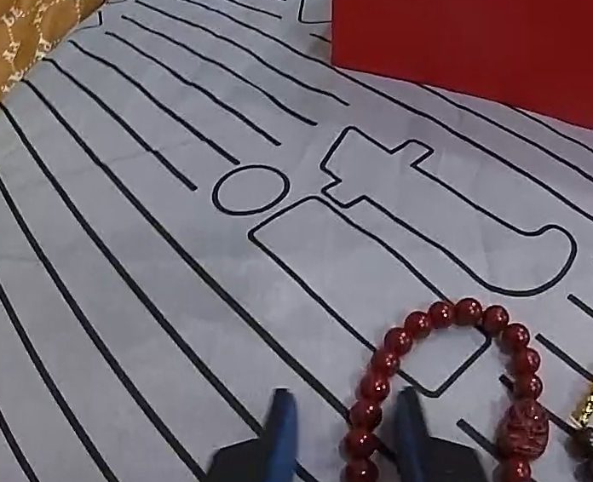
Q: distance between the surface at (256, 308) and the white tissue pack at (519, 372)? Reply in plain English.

I can't see the white tissue pack here.

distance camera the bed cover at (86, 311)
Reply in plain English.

From the look of it, the bed cover at (86, 311) is 14.8cm from the camera.

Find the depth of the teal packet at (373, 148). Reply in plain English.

I can't spot any teal packet.

